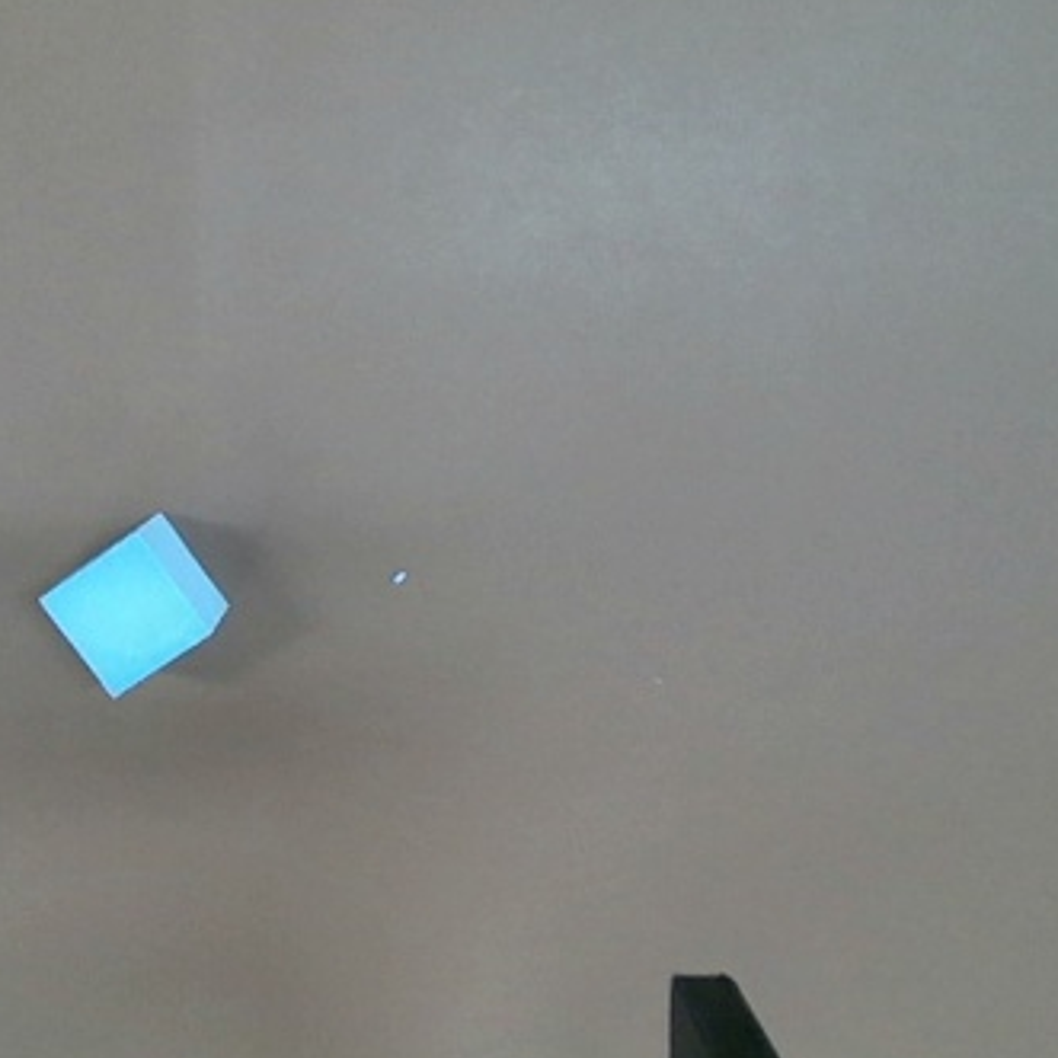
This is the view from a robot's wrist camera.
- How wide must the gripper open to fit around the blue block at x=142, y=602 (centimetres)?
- 7.0 cm
